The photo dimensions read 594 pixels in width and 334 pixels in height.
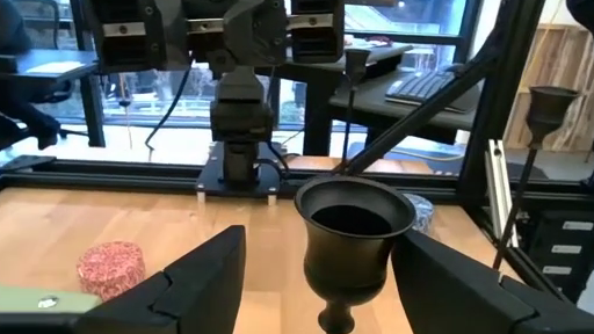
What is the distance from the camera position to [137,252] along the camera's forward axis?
38.2 centimetres

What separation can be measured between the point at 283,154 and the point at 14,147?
2916mm

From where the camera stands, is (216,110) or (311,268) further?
(216,110)

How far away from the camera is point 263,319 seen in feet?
1.193

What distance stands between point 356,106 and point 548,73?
3.011 metres

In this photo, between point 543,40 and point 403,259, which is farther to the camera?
point 543,40

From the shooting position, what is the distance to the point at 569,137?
3.348m

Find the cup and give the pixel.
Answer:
(355, 234)

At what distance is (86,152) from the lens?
0.684m

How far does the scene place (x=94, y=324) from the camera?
0.118 ft

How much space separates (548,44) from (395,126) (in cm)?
325.8

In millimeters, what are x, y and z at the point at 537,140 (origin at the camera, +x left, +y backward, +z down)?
(-186, -296, -20)

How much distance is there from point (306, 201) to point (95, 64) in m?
2.098

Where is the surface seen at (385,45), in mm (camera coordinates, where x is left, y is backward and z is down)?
(-289, -1251, -397)

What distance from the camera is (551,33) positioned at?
3037 millimetres

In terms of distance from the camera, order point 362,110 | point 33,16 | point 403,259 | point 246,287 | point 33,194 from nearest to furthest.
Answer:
point 403,259
point 246,287
point 33,194
point 362,110
point 33,16

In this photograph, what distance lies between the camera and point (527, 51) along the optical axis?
0.513 metres

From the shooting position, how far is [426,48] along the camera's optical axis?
129.24 inches
